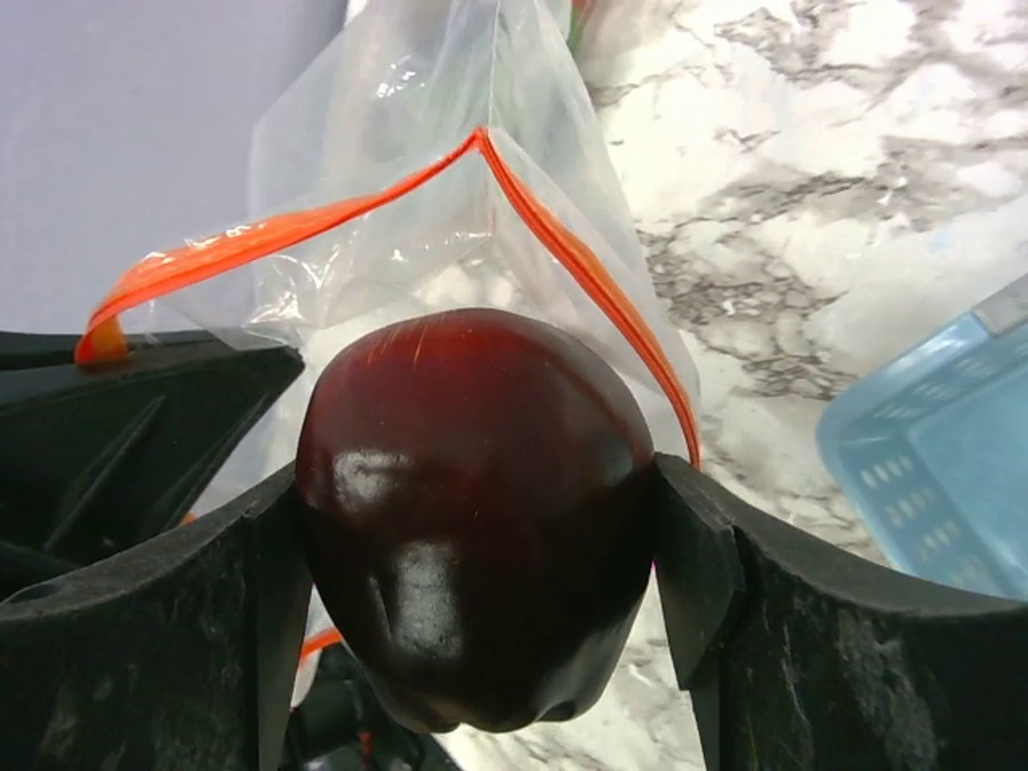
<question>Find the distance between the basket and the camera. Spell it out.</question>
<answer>Twenty-seven centimetres</answer>
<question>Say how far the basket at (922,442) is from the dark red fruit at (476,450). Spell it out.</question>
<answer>Twenty-five centimetres</answer>
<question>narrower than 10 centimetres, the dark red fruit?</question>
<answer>Yes</answer>
